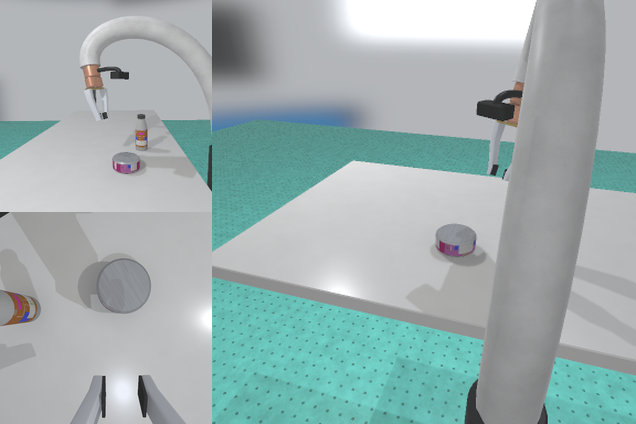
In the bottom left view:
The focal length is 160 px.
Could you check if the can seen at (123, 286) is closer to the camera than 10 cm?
No
